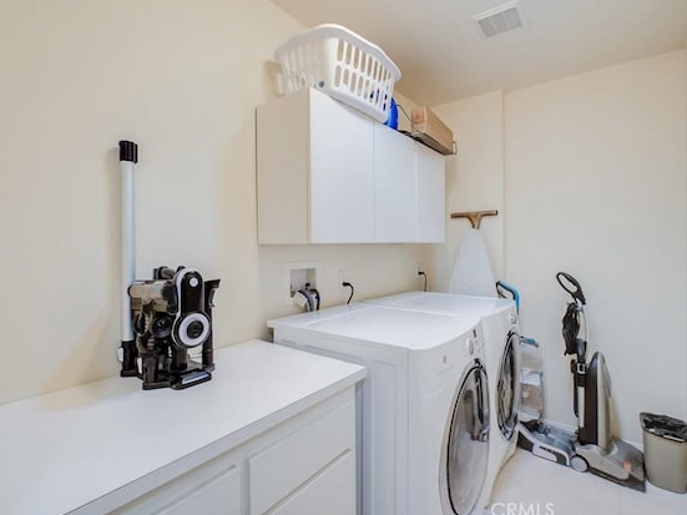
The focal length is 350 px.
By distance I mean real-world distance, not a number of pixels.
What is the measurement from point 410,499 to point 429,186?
1713 millimetres

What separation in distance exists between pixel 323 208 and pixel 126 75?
0.81 metres

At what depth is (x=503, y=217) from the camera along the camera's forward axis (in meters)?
2.57

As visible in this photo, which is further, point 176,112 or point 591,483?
point 591,483

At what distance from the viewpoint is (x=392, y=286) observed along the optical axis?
255cm

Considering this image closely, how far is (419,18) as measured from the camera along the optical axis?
1.74 metres

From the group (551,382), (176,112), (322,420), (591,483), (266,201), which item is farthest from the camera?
(551,382)

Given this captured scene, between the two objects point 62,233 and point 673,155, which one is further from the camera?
point 673,155

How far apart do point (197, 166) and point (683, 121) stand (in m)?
2.68

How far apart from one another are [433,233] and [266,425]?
1777 mm

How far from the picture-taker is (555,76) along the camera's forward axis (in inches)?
92.4

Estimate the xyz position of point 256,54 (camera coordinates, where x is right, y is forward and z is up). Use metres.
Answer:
(-0.40, 1.57, 0.93)

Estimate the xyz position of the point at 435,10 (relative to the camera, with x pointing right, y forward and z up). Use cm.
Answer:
(45, 169, 122)

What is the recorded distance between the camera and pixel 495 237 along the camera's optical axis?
2.60 m

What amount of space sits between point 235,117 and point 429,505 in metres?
1.63

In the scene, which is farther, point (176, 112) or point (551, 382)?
point (551, 382)

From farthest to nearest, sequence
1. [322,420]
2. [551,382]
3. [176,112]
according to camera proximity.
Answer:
[551,382] > [176,112] > [322,420]

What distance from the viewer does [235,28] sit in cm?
149

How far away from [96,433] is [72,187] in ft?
2.31

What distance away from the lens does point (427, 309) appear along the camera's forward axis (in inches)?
72.6

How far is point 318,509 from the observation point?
966 millimetres

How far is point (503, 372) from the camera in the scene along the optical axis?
5.68 feet

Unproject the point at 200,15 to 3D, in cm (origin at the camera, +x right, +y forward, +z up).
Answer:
(-57, 136, 96)
